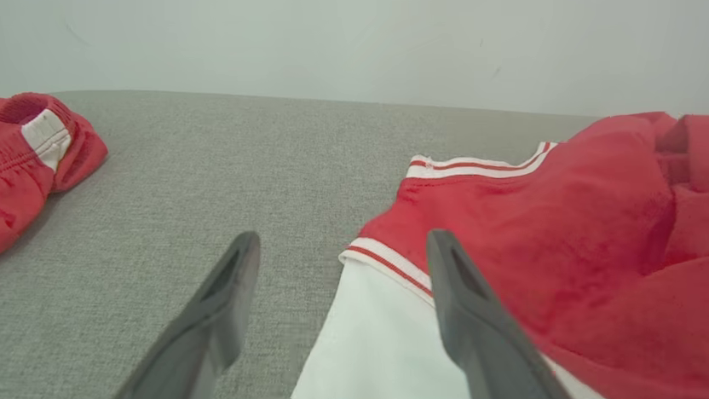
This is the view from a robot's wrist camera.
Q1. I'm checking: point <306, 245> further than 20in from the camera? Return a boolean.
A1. False

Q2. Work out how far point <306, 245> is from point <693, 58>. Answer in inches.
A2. 27.6in.

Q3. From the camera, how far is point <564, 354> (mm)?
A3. 174mm.

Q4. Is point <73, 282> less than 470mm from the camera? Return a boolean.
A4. True

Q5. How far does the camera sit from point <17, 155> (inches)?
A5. 8.8in.

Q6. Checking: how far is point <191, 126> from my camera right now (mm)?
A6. 350mm.

